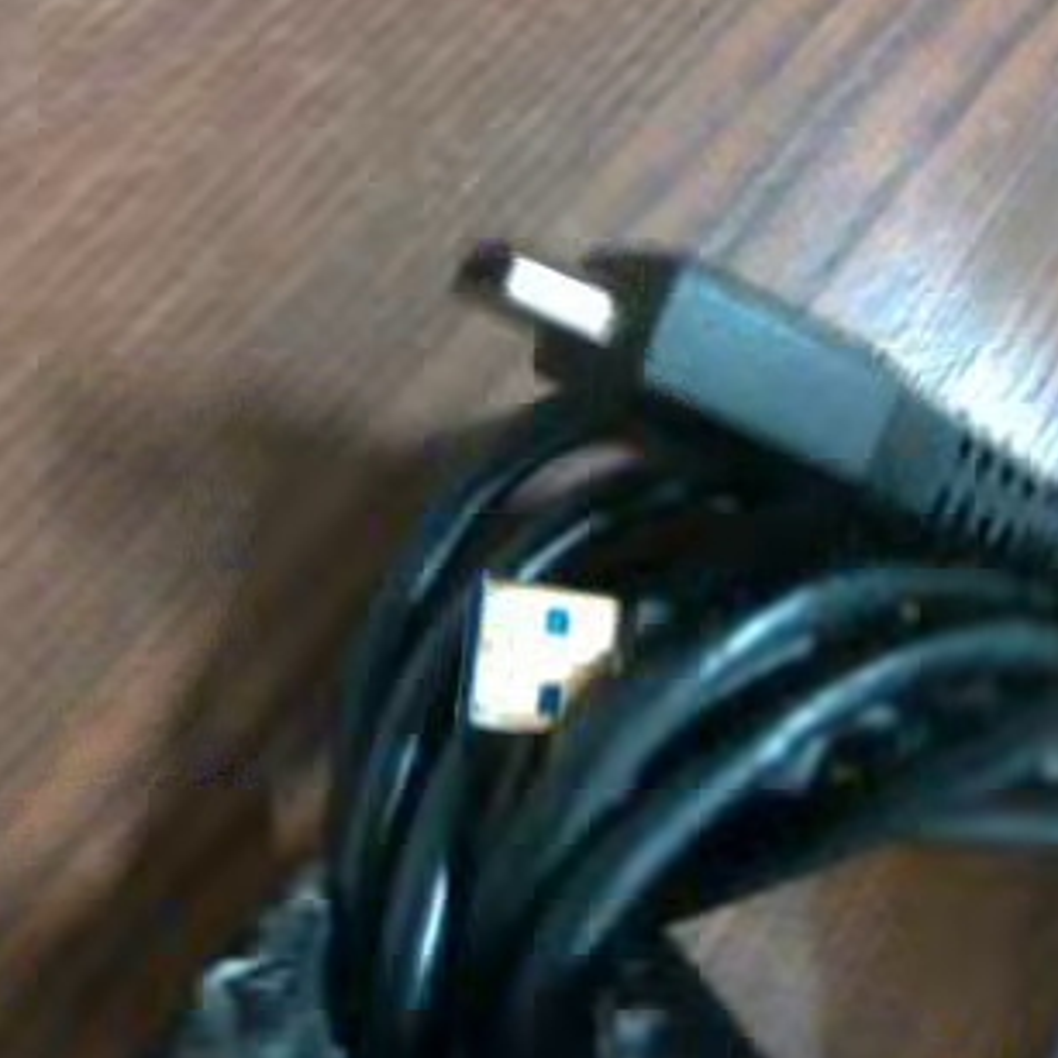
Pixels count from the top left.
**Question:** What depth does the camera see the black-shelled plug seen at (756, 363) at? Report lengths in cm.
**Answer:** ~8 cm.

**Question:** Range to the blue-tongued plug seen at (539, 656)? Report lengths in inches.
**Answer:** ~4 in.

